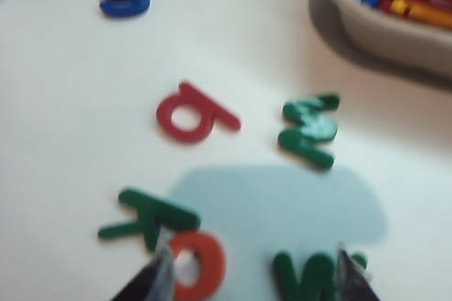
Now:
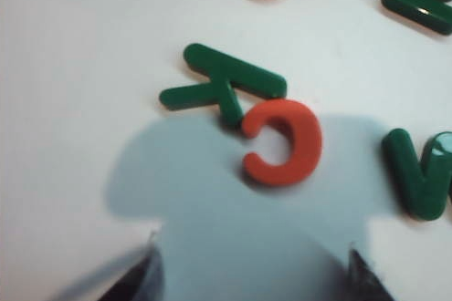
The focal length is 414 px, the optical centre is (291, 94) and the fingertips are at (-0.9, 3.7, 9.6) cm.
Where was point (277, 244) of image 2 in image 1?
out of view
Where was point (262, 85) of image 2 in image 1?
[180, 220]
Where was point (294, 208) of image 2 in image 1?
out of view
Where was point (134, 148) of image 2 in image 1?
[77, 274]
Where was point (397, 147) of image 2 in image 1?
[282, 267]
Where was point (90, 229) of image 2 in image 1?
out of view
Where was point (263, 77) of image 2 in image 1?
[181, 214]
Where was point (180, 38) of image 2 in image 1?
[117, 181]
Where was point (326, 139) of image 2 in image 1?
[229, 260]
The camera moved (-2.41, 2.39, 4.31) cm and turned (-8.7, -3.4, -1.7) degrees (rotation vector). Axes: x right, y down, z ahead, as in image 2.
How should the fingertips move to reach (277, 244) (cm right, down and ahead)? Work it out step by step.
In image 1: out of view, so can't triangulate
Estimated depth ≈ 10.7 cm
Right of the camera = (x − centre x) × depth / focal length = (277 − 291) × 10.7 / 414 = -0.4 cm
Down from the camera = (y − centre y) × depth / focal length = (244 − 94) × 10.7 / 414 = 3.9 cm
From the fingertips = (right, down, depth) − fingertips = (-0.4, 3.9, 10.7) − (-0.9, 3.7, 9.6) = (0.5, 0.2, 1.1) cm
Between the fingers? maybe
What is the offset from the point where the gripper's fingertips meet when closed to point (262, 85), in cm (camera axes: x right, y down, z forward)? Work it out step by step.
In image 1: (180, 220)
Lens distortion: small
Without the rotation = (180, 220) rotated by (8.7, 3.4, 1.7) degrees = (207, 150)
Parallax in y = 150 − 85 = 65 px
Pixels from centre = 150 − 94 = 56 px
Depth = (focal length × move down − pixels from centre × move ahead) / parallax = (414 × 2.39 − 56 × 4.31) / 65 = (989.46 − 241.36) / 65 = 748.1 / 65 = 11.5 cm
Right of the camera = (x − centre x) × depth / focal length = (262 − 291) × 11.5 / 414 = -0.8 cm
Down from the camera = (y − centre y) × depth / focal length = (85 − 94) × 11.5 / 414 = -0.2 cm
From the fingertips = (right, down, depth) − fingertips = (-0.8, -0.2, 11.5) − (-0.9, 3.7, 9.6) = (0.1, -3.9, 1.9) cm
Between the fingers? no
